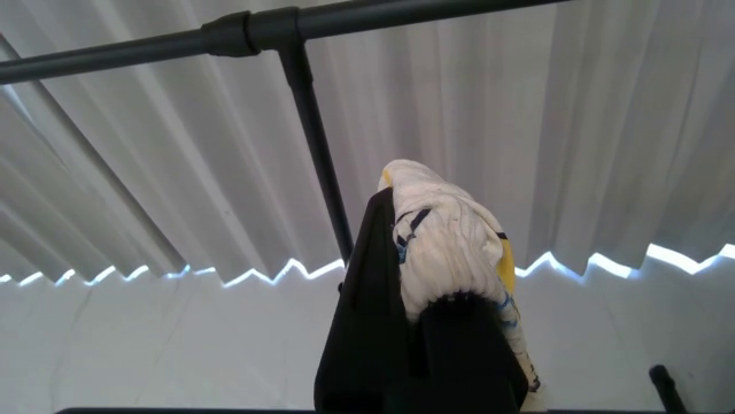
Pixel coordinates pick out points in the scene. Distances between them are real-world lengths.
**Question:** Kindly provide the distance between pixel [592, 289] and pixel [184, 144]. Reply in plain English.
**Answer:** About 138.4cm, straight-line.

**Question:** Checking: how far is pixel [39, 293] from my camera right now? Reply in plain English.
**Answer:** About 164.9cm.

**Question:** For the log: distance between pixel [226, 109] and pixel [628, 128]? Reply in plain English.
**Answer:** They're about 105.7cm apart.

